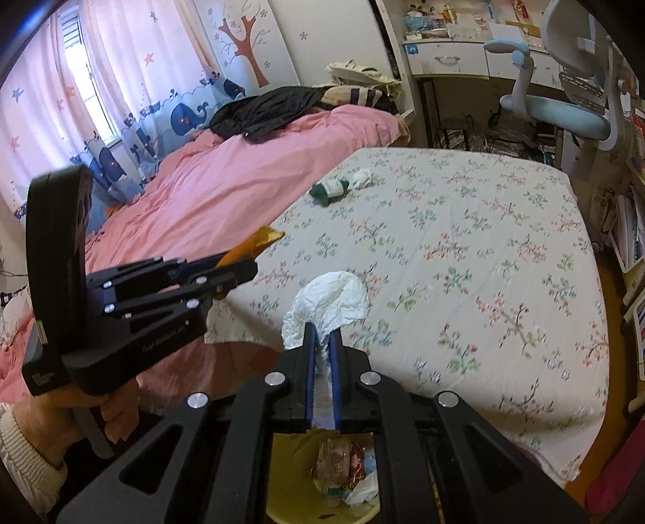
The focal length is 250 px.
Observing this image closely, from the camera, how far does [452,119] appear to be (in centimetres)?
126.9

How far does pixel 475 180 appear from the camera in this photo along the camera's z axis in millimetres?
349

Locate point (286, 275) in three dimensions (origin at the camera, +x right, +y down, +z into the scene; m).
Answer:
(-0.045, 0.005, 0.304)

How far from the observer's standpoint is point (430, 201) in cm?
33.9

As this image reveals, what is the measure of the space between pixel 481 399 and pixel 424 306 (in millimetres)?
102

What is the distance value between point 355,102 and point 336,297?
2.959 ft

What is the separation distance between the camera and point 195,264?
0.164m

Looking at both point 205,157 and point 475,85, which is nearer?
point 205,157

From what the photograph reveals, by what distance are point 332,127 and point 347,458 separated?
86.7 cm

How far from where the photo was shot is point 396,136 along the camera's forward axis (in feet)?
2.271

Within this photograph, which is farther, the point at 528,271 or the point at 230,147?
the point at 230,147

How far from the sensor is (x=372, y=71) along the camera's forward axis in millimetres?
860

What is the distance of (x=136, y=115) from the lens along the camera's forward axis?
883 mm

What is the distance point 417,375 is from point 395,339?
0.039 metres

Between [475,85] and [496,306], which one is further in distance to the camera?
[475,85]

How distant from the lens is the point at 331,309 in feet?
0.404

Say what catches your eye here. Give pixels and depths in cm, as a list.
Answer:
- tissue (329, 300): 12.5 cm

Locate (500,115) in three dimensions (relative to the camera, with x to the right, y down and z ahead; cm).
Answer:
(110.9, -97.3, 101.6)
